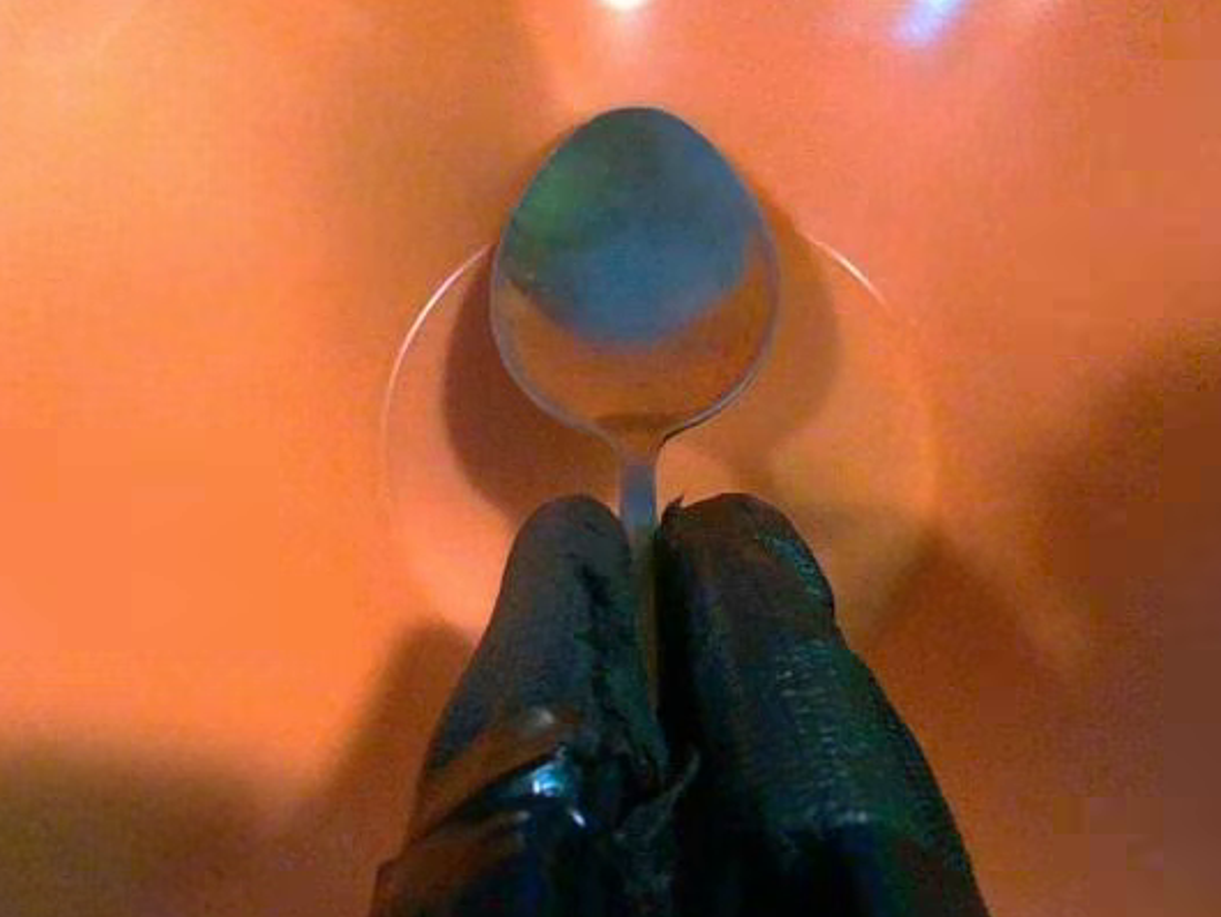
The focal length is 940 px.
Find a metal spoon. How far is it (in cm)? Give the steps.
Position in the image: (634, 293)
Endpoints: (550, 416), (723, 155)
Apparent size = √((723 − 550)² + (416 − 155)²) = 313 px
True size ≈ 4.5 cm
Distance = focal length × true size ÷ apparent size = 940 × 4.5 ÷ 313 = 13.5 cm
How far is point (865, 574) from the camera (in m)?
0.136
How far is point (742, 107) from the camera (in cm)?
13.6
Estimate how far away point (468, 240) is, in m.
0.142
